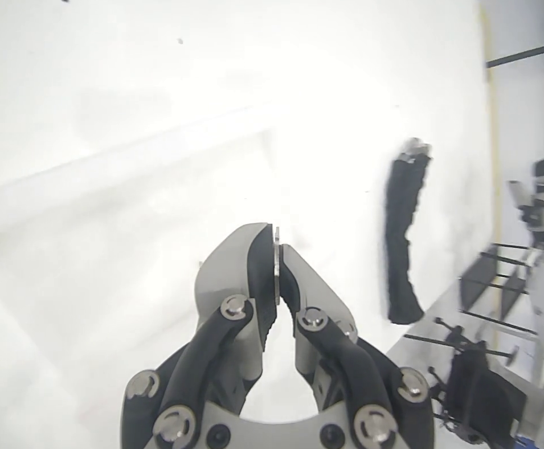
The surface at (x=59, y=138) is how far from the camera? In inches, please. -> roughly 7.5 in
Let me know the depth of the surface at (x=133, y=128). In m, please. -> roughly 0.216 m
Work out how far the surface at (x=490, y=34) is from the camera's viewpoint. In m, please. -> roughly 2.108 m
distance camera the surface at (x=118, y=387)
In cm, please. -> roughly 21.9 cm
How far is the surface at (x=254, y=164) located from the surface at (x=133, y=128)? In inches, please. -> roughly 4.3 in
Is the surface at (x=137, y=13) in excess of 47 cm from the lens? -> no
